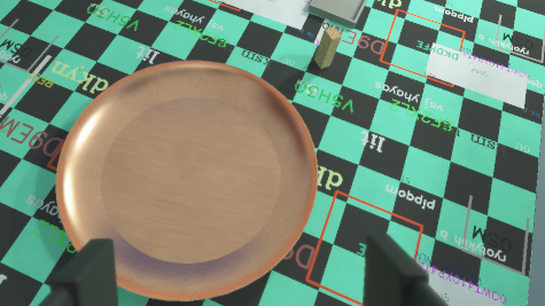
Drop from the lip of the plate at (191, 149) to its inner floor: 0.026 m
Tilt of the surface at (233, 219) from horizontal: 0°
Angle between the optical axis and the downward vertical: 26°
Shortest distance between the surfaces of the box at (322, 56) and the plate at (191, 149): 0.084 m
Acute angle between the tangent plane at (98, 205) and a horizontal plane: 22°
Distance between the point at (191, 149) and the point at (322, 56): 0.206 m
